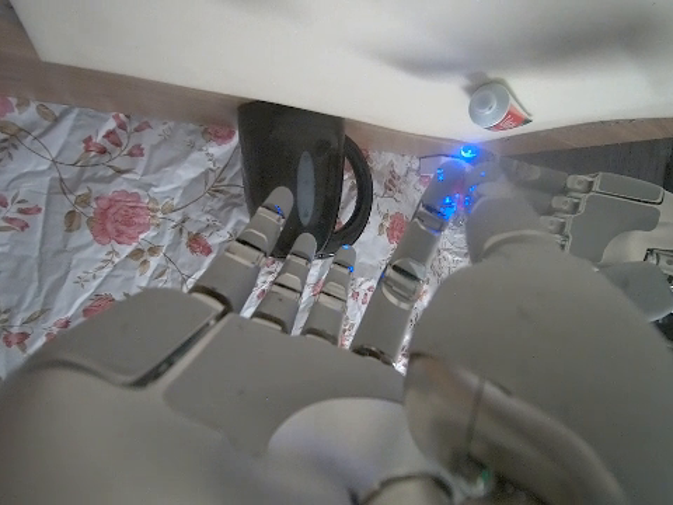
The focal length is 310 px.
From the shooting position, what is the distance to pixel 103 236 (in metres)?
0.50

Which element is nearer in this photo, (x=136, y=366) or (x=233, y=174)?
(x=136, y=366)

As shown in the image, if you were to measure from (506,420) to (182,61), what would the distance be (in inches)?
12.45

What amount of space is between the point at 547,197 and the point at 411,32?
172 mm

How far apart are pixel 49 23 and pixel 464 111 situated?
0.40m

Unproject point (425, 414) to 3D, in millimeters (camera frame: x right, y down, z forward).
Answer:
(16, 26, 54)

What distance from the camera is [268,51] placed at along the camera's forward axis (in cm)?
25.0

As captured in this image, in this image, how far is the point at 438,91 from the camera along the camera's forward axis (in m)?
0.34

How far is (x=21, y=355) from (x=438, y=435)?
2.062 ft

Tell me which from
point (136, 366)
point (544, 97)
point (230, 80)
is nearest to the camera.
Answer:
point (136, 366)

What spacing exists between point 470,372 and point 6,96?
61.1 centimetres

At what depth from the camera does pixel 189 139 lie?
1.818ft

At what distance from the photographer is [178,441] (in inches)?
2.02

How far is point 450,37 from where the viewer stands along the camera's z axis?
0.23m

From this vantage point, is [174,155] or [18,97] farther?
[174,155]

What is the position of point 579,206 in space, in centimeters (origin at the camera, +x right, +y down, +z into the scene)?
(20.4, -3.5, 26.0)

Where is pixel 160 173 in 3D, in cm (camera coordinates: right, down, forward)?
(-29.4, -12.1, 53.4)

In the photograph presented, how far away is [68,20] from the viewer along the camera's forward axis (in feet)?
0.69

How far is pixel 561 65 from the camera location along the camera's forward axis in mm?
274

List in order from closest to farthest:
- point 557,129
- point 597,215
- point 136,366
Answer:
1. point 136,366
2. point 597,215
3. point 557,129

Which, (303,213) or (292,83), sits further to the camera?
(303,213)

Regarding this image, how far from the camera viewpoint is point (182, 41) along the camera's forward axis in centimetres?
23.5

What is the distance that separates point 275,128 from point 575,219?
34.8 centimetres
